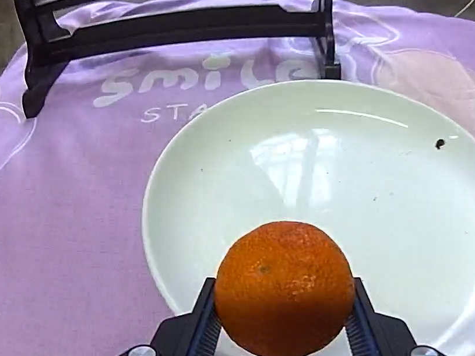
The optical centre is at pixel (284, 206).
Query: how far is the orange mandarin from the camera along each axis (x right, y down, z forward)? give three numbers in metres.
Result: (0.001, 0.025, 0.095)
